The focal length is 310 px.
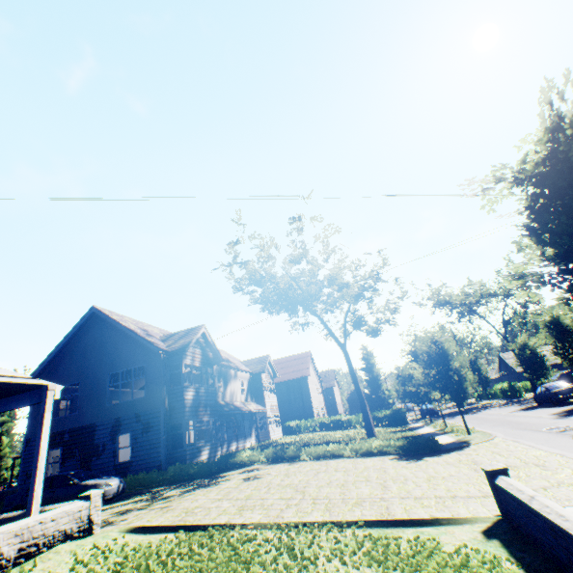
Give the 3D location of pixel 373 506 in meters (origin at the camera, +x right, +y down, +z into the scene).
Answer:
(2.29, 5.77, 8.19)

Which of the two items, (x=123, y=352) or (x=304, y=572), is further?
(x=123, y=352)

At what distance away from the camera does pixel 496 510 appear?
23.1ft

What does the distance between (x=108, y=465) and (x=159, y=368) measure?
592 cm

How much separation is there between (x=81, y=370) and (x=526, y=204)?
25.2 meters

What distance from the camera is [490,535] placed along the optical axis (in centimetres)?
608

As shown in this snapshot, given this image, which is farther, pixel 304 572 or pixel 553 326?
pixel 553 326

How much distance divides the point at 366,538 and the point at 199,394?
1619 centimetres

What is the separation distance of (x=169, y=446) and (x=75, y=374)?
28.5ft

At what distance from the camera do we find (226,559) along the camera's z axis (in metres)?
6.25

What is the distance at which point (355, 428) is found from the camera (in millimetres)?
37258

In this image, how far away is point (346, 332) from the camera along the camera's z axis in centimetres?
3236

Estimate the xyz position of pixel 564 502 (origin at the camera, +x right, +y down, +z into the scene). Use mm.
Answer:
(6057, 4699, 6759)

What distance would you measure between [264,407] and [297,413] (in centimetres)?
1299

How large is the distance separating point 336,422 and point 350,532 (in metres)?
33.8

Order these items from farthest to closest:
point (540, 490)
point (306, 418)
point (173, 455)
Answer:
point (306, 418), point (173, 455), point (540, 490)

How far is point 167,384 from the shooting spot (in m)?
19.8

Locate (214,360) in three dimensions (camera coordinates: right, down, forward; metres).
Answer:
(-5.61, 5.78, 24.33)

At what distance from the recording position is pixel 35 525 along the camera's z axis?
7.66m

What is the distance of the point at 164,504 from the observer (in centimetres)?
1089

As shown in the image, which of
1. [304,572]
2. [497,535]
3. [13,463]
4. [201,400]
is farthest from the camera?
[13,463]

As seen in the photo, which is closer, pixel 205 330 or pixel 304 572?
pixel 304 572

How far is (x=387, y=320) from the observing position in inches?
1142
